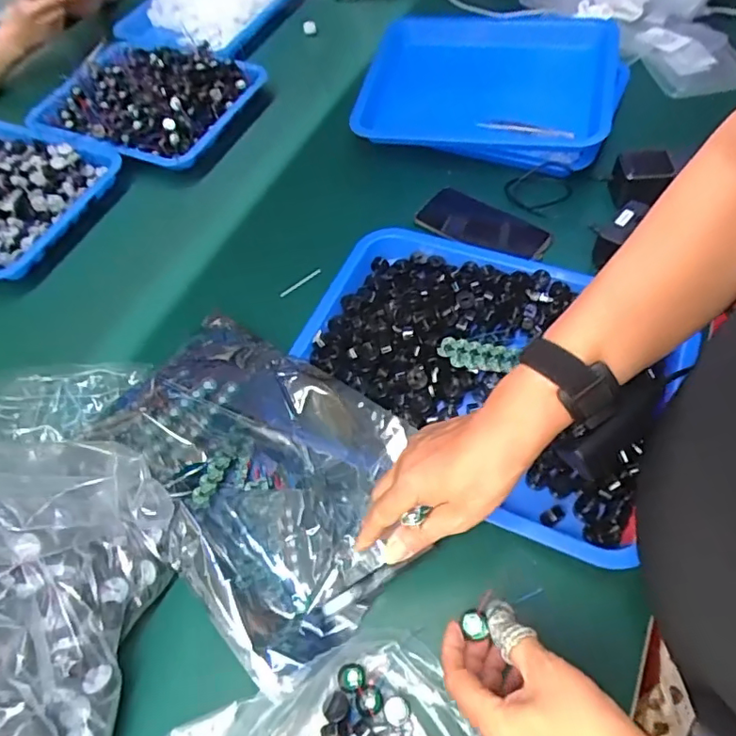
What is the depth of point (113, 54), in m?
0.746
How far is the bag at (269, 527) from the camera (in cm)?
51.4
